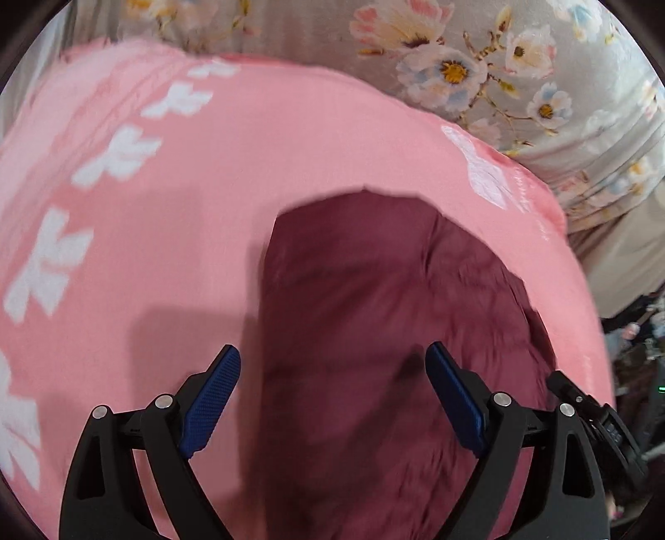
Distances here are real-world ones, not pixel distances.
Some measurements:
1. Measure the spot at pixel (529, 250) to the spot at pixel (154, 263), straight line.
Close to 0.557 m.
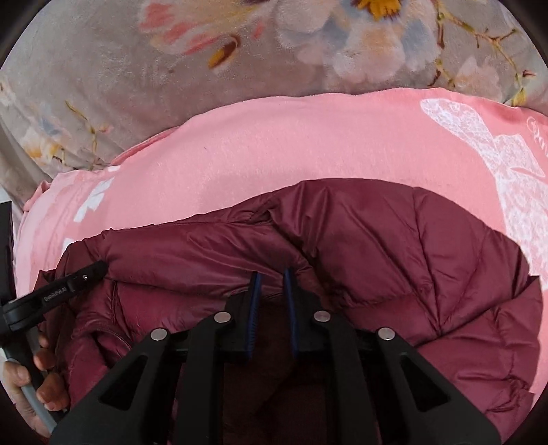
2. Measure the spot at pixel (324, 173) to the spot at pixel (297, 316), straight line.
Close to 0.107 m.
